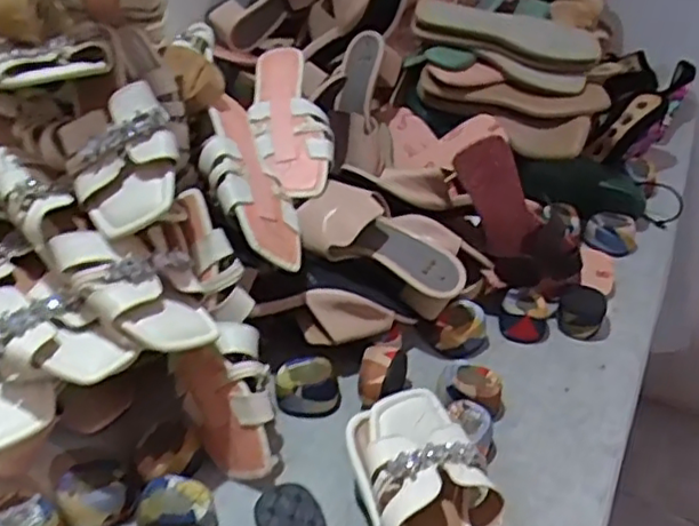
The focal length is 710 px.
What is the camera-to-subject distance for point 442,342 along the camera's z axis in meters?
0.741

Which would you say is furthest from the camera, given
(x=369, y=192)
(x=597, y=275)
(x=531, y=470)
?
(x=597, y=275)

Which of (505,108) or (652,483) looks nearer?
(505,108)

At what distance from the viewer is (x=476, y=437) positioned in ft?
2.070

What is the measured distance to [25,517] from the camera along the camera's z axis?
1.779 feet

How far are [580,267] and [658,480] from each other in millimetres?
952

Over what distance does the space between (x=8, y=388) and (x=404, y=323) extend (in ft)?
1.232

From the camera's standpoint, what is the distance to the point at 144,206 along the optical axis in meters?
0.554

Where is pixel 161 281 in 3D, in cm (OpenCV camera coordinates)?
(-14.9, 1.5, 56.2)

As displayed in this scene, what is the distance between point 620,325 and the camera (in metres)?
0.799

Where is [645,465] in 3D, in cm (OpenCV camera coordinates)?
(63.5, 43.5, 151.7)

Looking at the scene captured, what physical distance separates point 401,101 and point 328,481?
0.527m

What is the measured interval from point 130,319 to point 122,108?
169 millimetres

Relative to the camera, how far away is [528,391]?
0.726 m

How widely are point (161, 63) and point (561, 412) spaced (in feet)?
1.673

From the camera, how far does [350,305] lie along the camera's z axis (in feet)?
2.325

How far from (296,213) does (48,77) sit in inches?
9.95

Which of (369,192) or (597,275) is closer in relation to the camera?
(369,192)

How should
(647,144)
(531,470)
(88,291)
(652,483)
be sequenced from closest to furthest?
(88,291) → (531,470) → (647,144) → (652,483)

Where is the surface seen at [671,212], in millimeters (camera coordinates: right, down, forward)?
(447, -71, 984)

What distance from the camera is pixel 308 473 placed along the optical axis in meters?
0.632

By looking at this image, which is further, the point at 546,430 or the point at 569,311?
the point at 569,311

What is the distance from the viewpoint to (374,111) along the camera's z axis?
925 mm
